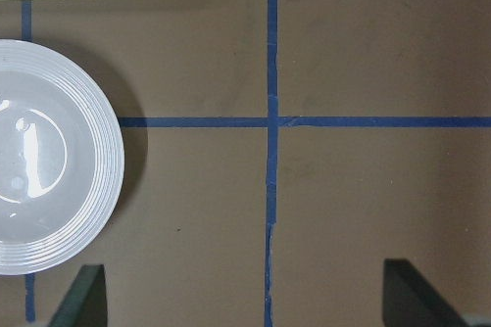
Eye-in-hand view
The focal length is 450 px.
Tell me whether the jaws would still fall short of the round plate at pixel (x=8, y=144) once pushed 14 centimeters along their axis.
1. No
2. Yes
2. Yes
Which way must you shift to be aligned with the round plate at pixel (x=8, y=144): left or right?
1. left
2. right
1. left
